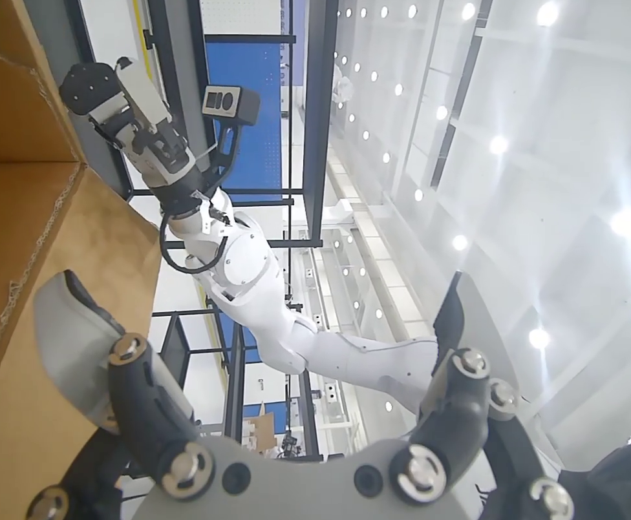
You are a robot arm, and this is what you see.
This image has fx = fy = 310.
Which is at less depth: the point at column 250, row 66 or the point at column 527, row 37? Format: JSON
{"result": "point at column 250, row 66"}
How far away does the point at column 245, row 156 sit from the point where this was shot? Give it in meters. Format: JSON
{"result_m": 2.95}
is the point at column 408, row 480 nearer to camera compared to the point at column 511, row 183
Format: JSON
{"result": true}
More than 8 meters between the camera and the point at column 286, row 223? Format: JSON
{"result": false}
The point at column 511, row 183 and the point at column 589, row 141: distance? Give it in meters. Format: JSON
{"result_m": 0.99}
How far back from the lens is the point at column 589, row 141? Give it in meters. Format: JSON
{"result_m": 3.20}
